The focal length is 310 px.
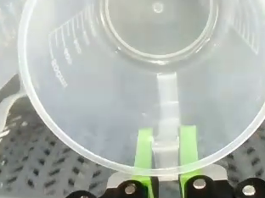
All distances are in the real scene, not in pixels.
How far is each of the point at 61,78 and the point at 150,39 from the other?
0.099m

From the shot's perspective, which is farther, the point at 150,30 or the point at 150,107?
the point at 150,30

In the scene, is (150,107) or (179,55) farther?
(179,55)

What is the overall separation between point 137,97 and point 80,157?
8.2 cm

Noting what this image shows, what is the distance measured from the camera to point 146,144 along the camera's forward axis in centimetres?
13.2

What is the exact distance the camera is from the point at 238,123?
121 millimetres

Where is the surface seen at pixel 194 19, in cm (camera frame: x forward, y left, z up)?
(20.9, -4.4, 5.6)

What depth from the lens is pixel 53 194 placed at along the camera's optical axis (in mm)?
201

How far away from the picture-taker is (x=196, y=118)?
0.489ft

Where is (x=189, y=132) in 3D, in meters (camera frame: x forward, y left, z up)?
(0.134, -0.025, -0.015)

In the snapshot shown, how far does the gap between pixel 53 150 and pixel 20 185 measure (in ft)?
0.145

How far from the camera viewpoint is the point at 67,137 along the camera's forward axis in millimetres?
122

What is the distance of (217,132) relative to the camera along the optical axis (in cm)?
12.8

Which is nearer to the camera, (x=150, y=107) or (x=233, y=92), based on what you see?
(x=233, y=92)

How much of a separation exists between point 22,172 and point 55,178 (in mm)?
30

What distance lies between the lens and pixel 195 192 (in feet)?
0.323

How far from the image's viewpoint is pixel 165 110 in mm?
168

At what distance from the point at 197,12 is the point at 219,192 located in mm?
140

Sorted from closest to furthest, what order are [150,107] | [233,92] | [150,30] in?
[233,92] < [150,107] < [150,30]

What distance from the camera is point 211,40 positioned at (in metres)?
0.199

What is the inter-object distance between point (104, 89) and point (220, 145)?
0.248ft

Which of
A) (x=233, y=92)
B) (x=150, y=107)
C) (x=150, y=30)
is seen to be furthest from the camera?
(x=150, y=30)

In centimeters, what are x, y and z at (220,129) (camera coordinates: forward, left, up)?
(12.9, -3.8, -1.3)
